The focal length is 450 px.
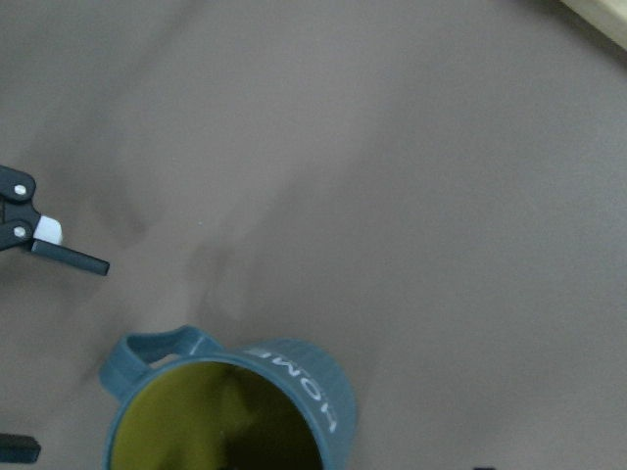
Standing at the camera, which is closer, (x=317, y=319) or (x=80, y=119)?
(x=317, y=319)

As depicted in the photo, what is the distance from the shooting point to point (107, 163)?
28.5cm

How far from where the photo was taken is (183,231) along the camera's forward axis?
0.885 ft

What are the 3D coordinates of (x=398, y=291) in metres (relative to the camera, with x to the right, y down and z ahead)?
(0.044, 0.031, 0.241)

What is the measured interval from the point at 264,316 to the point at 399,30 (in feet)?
0.589

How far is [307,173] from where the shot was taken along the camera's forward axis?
25.9cm

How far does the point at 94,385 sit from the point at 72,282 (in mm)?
64

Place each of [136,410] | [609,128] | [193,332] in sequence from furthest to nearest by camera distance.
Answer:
1. [609,128]
2. [193,332]
3. [136,410]

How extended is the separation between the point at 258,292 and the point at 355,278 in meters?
0.056

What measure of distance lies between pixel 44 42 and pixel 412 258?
0.284 m

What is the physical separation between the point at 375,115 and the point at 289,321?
125 millimetres

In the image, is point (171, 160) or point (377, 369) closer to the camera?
point (377, 369)

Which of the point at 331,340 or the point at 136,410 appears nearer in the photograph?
the point at 136,410

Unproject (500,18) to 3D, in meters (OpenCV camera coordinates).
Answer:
(0.101, -0.118, 0.248)

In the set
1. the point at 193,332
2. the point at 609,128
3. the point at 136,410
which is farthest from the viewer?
the point at 609,128

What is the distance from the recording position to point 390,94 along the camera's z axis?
0.836ft

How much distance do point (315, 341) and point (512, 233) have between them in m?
0.118

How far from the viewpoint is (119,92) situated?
0.290m

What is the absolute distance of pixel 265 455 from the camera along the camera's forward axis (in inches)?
9.44

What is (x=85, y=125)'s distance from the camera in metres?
0.292

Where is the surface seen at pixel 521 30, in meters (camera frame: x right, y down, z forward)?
(0.112, -0.110, 0.244)

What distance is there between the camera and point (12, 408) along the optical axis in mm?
279

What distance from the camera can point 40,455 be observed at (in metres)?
0.271
